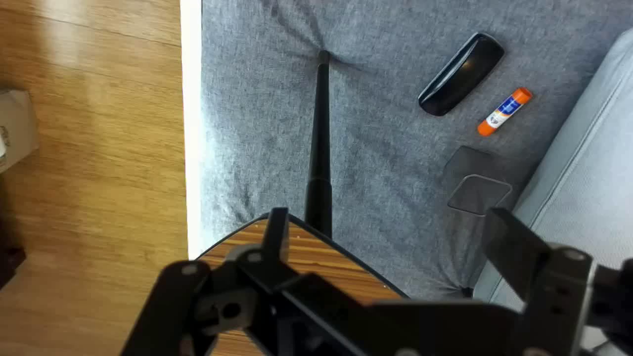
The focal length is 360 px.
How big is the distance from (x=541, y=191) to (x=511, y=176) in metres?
0.081

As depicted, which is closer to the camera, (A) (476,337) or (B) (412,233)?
(A) (476,337)

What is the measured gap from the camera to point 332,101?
0.706m

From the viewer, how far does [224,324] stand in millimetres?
114

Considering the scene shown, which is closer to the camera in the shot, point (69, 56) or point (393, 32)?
point (393, 32)

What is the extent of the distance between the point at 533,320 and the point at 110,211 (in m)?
1.582

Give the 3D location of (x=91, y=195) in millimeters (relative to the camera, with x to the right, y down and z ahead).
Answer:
(-857, 55, 1367)

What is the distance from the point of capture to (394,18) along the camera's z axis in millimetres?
609

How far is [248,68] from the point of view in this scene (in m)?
0.678

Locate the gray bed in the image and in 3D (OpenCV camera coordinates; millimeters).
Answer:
[385, 198], at (153, 40, 826)

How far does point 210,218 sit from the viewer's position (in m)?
0.863

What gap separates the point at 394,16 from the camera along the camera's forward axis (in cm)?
60.8

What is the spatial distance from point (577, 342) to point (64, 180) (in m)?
1.605

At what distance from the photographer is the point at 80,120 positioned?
3.987ft

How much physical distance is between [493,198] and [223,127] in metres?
0.558

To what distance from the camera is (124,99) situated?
117.3 cm

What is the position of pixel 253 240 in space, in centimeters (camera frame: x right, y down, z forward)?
(-4.5, 4.2, 25.3)

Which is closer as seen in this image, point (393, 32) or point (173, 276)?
point (173, 276)
